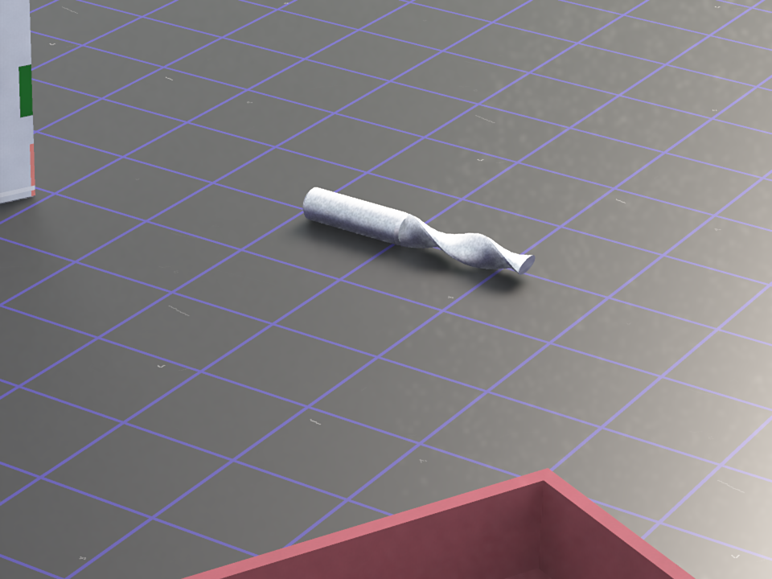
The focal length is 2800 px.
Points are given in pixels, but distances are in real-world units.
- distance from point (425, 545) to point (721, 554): 9.8 cm
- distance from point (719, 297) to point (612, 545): 22.3 cm
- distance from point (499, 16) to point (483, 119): 11.7 cm
